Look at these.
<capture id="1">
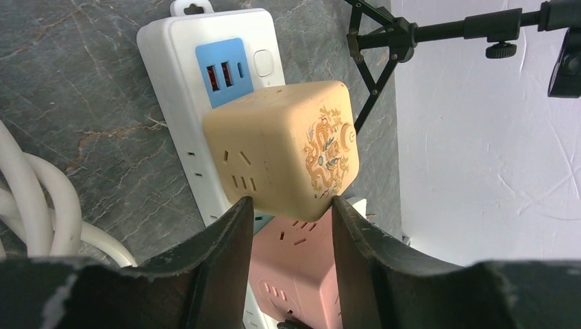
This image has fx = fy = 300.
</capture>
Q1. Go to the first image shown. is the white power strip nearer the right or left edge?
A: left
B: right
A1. A

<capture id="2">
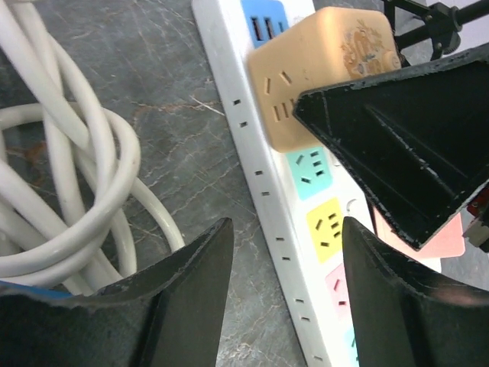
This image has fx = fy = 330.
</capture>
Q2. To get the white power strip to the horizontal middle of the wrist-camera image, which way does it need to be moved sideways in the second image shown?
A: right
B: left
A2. B

